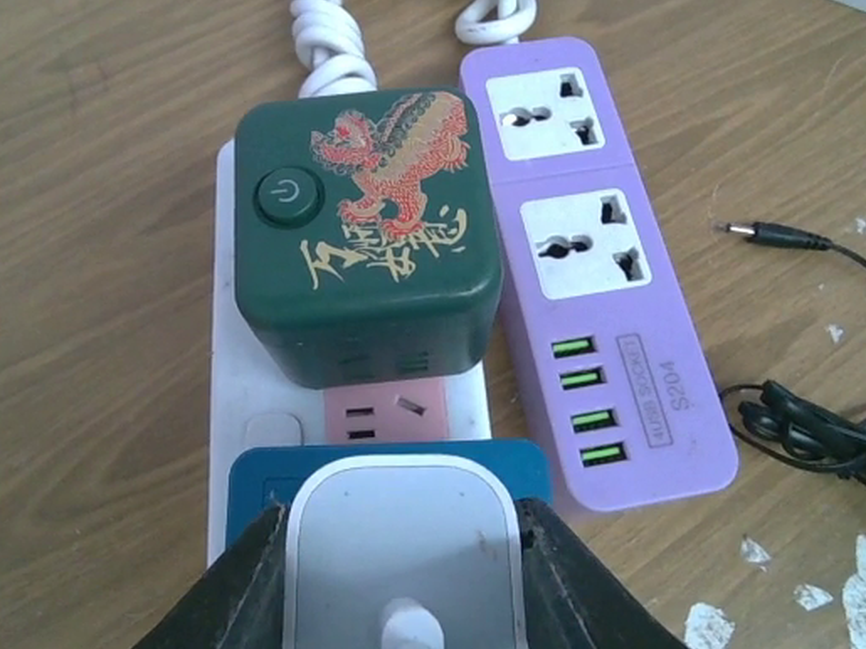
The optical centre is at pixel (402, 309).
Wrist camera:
Determine where the purple power strip lies with respect to the gripper's fingertips, reporting x, y, z in mm with camera axes x right, y down, z forward.
(61, -6, 87)

What is the 3D position of the green adapter relative to the camera, given as x, y, z in mm with axes x right, y down, z forward?
(-7, -10, 135)

